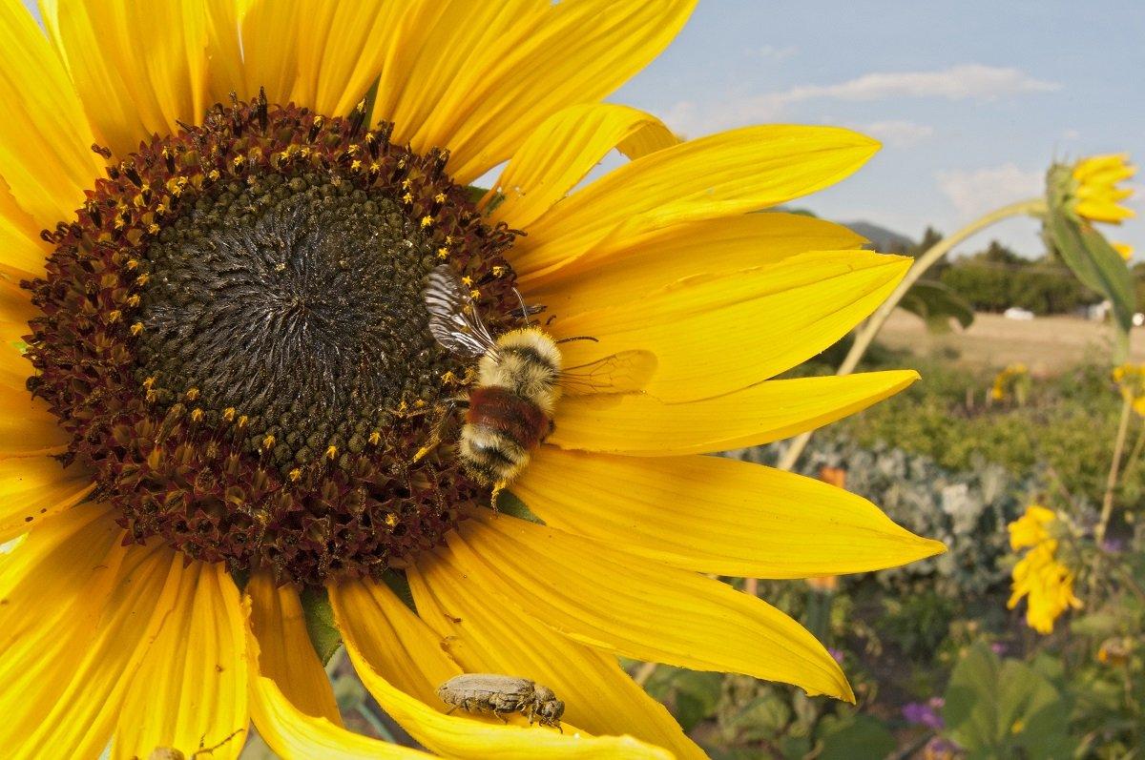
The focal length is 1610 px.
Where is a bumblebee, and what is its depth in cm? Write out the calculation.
Position in the image: (496, 386)
Edges: (446, 264), (519, 473)
Span in the image = sqrt((519 - 446)^2 + (473 - 264)^2) = 221 px
Real span: about 2.1 cm
Depth = focal length * real span / span in the image = 1610 * 2.1 / 221 = 15.3 cm
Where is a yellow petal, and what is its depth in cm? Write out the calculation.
Position in the image: (716, 515)
Edges: (513, 484), (943, 549)
Span in the image = sqrt((943 - 513)^2 + (549 - 484)^2) = 435 px
Real span: about 4.0 cm
Depth = focal length * real span / span in the image = 1610 * 4.0 / 435 = 14.8 cm
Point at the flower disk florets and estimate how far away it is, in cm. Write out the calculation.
Position in the image: (265, 341)
Edges: (248, 104), (282, 578)
Span in the image = sqrt((282 - 248)^2 + (578 - 104)^2) = 475 px
Real span: about 4.4 cm
Depth = focal length * real span / span in the image = 1610 * 4.4 / 475 = 14.9 cm
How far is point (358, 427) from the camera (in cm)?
14.8
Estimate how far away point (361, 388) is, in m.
0.15
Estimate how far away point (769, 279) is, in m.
0.15
